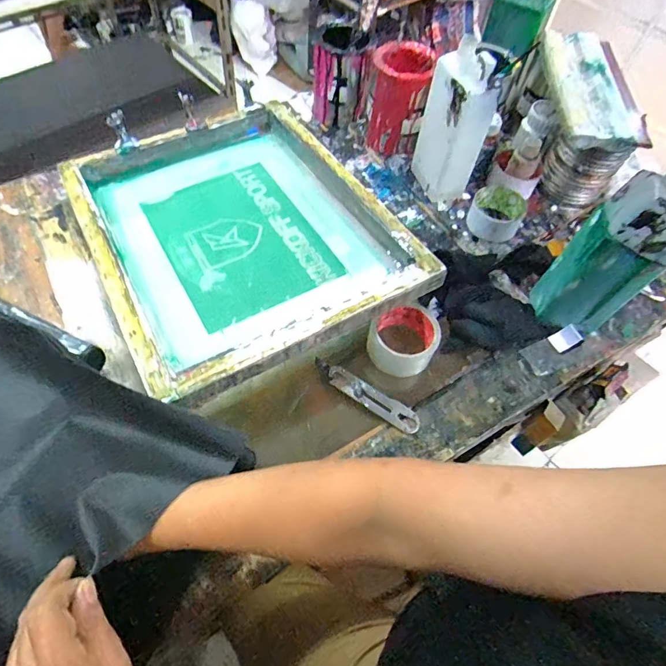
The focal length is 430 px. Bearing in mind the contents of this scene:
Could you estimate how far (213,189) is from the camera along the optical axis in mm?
741

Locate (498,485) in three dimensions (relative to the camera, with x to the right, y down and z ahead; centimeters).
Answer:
(10.8, 10.1, 28.8)

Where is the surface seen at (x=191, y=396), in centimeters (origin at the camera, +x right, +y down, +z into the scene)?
(-15.8, 7.1, 48.1)

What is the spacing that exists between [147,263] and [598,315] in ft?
2.20

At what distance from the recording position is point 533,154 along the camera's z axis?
696 mm

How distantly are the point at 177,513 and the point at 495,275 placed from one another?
0.56 meters

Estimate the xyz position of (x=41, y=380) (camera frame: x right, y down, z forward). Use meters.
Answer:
(-0.345, 0.056, 0.510)

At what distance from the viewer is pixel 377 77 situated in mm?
714

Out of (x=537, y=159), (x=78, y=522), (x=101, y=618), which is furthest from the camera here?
(x=537, y=159)

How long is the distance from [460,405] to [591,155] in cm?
43.7

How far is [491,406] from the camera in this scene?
0.58 m

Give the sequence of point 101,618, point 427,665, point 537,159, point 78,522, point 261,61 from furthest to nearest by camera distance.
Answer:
1. point 261,61
2. point 537,159
3. point 427,665
4. point 78,522
5. point 101,618

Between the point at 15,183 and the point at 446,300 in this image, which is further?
the point at 15,183

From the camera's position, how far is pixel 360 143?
2.713 feet

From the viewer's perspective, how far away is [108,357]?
58.4 cm

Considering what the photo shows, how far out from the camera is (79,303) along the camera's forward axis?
62.7cm

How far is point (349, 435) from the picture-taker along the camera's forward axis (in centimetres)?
56.2

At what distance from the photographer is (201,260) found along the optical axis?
637 millimetres

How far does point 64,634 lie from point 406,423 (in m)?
0.39

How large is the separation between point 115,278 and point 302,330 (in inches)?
10.21

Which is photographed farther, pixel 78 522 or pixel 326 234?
pixel 326 234

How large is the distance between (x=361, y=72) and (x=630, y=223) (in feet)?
1.79

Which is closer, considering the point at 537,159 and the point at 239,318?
the point at 239,318
